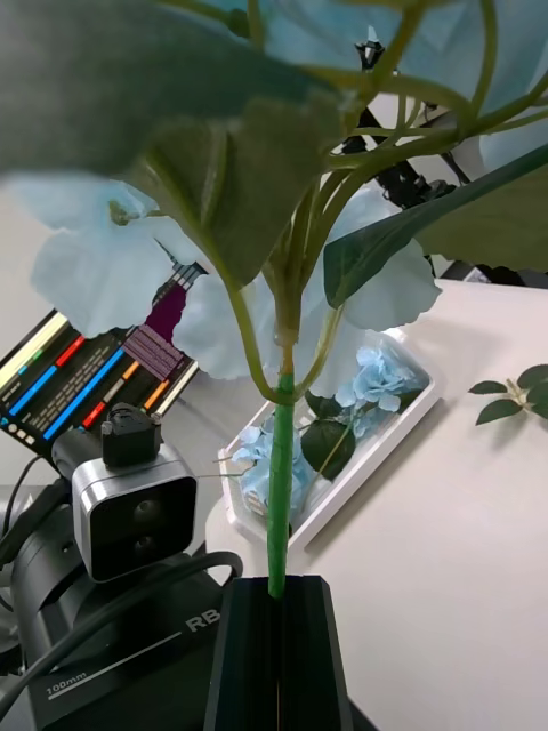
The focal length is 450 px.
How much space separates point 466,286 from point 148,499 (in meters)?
0.775

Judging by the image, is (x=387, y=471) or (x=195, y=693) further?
(x=387, y=471)

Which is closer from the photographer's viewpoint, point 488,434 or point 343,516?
point 488,434

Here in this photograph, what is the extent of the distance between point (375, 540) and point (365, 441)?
0.172 metres

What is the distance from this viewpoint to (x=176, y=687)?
15.5 cm

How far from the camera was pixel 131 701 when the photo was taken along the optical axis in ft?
0.487

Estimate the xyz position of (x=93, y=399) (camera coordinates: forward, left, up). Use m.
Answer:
(1.925, 0.753, -0.138)

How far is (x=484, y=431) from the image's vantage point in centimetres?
54.7

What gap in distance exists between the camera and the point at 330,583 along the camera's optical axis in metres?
0.585

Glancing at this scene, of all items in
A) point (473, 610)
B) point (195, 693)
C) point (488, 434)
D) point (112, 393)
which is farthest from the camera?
point (112, 393)

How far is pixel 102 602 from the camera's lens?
181mm

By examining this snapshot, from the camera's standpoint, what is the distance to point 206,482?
256.3 cm

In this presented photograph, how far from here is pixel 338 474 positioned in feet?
2.349

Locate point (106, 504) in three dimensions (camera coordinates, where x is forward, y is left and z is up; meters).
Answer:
(0.153, 0.055, -0.047)

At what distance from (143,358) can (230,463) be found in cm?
133.3

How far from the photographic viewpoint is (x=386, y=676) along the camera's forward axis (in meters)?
0.438

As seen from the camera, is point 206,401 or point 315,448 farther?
point 206,401

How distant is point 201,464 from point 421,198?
6.278ft

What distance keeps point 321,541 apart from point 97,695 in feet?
1.783

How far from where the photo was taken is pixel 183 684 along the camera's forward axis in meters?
0.156

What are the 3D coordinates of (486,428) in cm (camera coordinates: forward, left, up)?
(54.8, -26.8, -7.6)

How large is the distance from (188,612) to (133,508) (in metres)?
0.054

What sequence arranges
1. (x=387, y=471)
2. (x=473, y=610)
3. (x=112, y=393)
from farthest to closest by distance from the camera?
(x=112, y=393) → (x=387, y=471) → (x=473, y=610)
